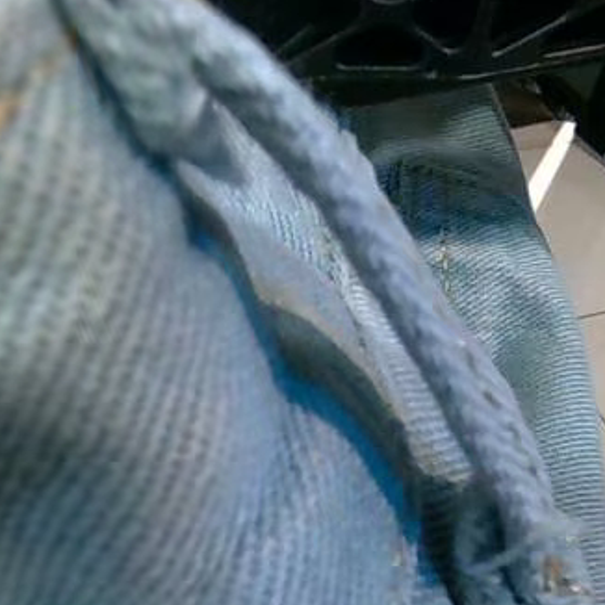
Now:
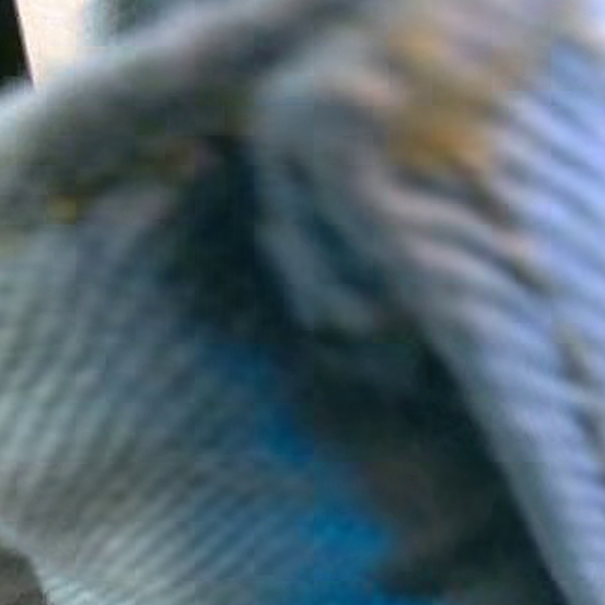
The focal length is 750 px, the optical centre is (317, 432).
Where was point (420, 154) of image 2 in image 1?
out of view
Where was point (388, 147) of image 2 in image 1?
out of view
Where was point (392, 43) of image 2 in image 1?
out of view
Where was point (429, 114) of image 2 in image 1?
out of view
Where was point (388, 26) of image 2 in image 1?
out of view
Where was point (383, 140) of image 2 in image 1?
out of view
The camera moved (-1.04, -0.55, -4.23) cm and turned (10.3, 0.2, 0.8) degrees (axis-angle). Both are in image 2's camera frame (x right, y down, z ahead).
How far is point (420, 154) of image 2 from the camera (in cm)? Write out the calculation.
Match in image 1: out of view, so can't triangulate
Depth ~ 4.7 cm
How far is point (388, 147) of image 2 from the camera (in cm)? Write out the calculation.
Match in image 1: out of view, so can't triangulate
Depth ~ 4.7 cm
